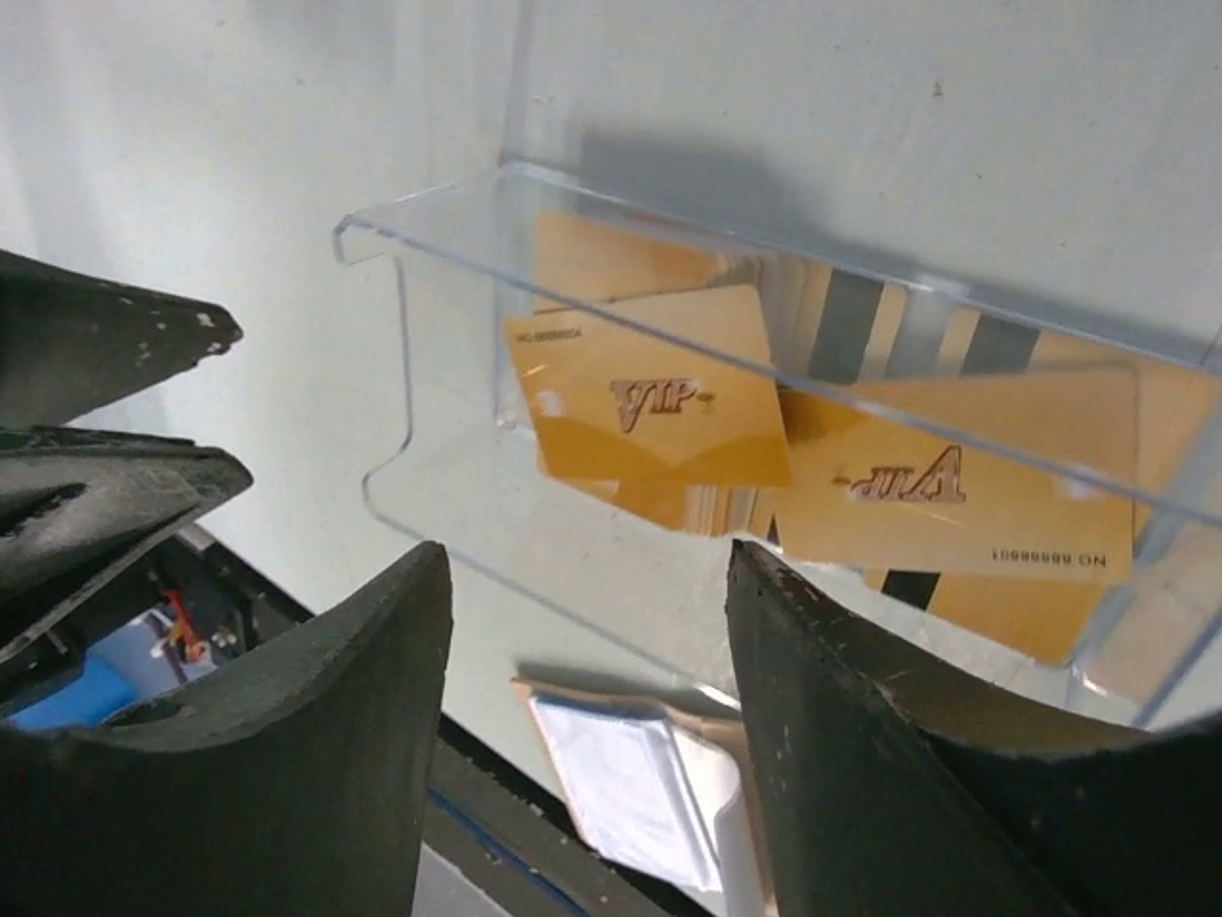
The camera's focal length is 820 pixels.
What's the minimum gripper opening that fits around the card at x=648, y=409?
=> 53mm.
